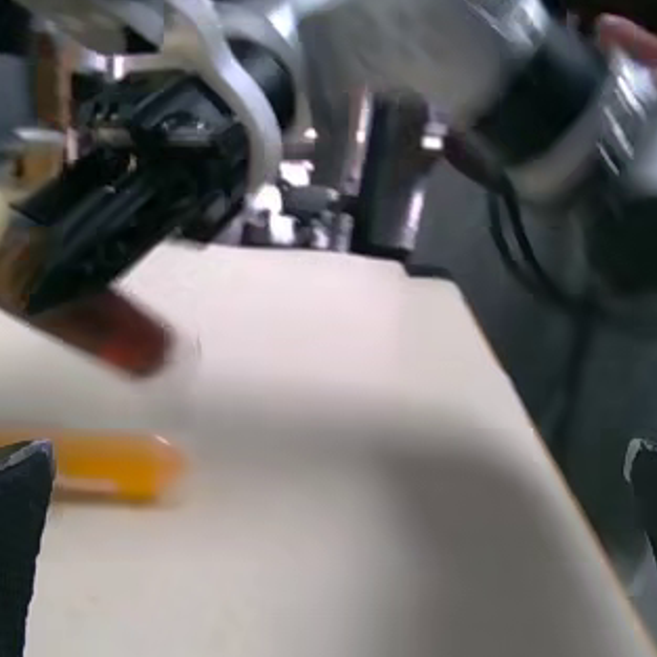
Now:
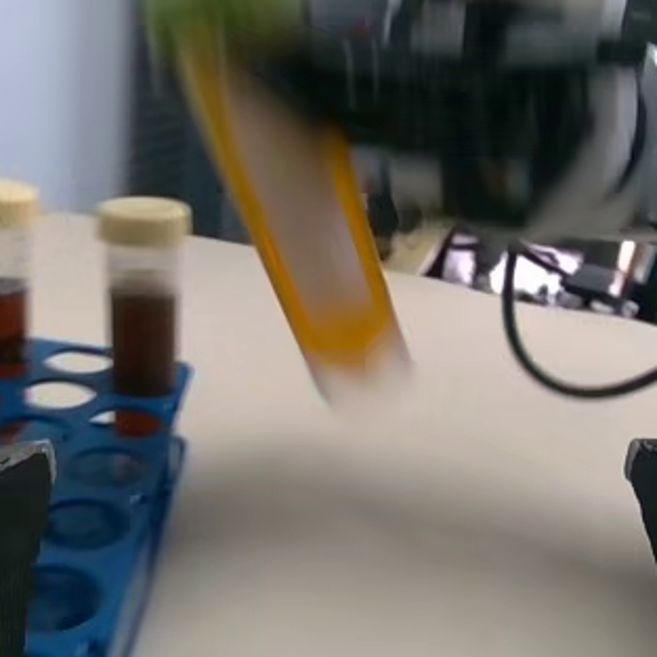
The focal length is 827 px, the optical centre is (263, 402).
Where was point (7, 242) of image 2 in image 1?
out of view
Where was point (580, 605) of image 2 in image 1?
[310, 570]
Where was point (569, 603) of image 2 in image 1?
[300, 570]
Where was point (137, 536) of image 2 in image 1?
out of view
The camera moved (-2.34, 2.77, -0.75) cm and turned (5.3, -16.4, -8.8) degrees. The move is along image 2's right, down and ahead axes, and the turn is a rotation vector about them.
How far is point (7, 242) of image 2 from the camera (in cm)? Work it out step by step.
Same point in image 1: out of view, so can't triangulate
Depth ≈ 31.1 cm
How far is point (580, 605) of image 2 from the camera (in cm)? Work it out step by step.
Same point in image 1: (310, 570)
Lens distortion: small
Corrected for the turn = (310, 570) rotated by (-5.3, 16.4, 8.8) degrees = (526, 688)
Disparity in y = 688 − 605 = 83 px
Pixels from centre = 688 − 402 = 286 px
Depth = (focal length × move down − pixels from centre × move ahead) ÷ disparity = (827 × 2.77 − 286 × (-0.75)) ÷ 83 = (2290.79 − (-214.5)) ÷ 83 = 2505.29 ÷ 83 = 30.2 cm
